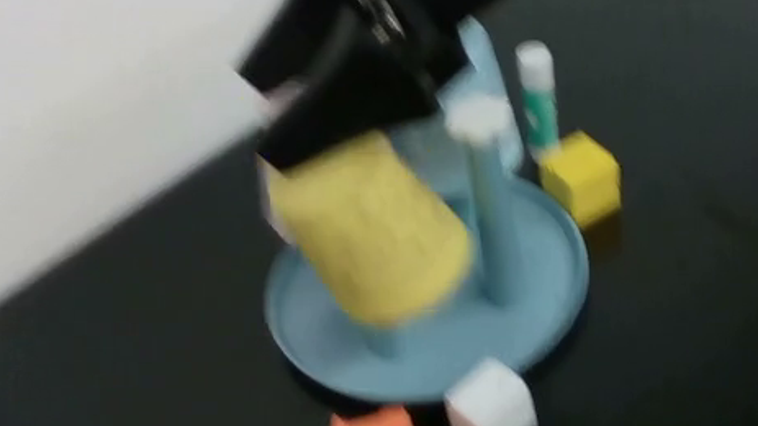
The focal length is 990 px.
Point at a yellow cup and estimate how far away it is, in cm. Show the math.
Location: (383, 241)
Opposite edges: (313, 265), (425, 187)
Apparent size = √((425 − 313)² + (265 − 187)²) = 136 px
Physical size ≈ 6.7 cm
Distance from the camera = focal length × physical size ÷ apparent size = 990 × 6.7 ÷ 136 = 48.8 cm
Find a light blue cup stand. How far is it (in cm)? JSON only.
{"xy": [514, 307], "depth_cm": 60.4}
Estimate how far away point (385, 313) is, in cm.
50.2
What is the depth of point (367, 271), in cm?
48.8
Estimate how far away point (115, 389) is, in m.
0.584
